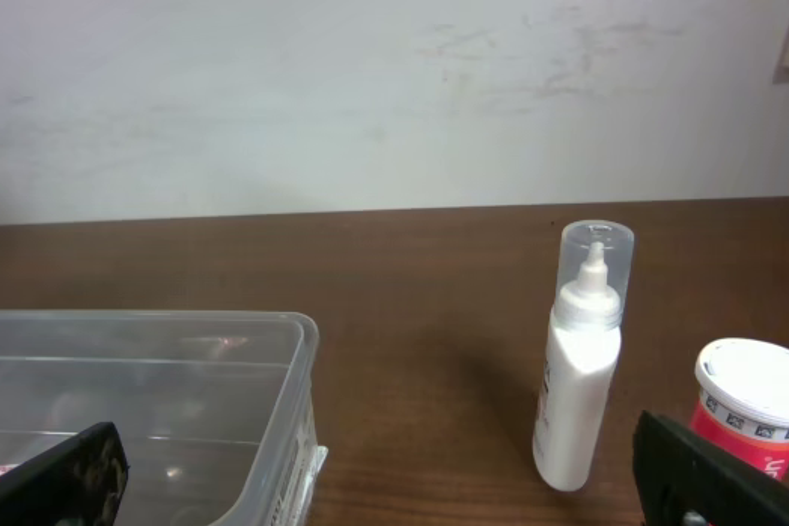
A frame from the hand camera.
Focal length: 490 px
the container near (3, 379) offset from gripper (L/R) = 0.24 m left
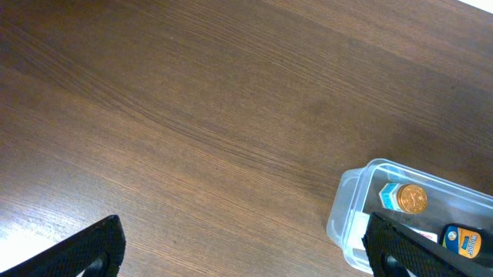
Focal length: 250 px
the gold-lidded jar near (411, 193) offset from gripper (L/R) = 0.23 m right
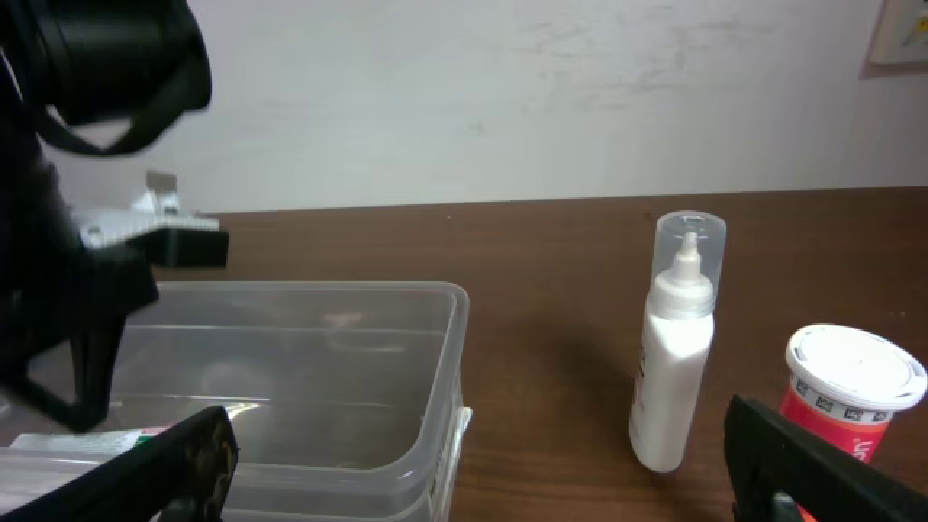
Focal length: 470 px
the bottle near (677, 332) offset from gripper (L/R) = 0.10 m right
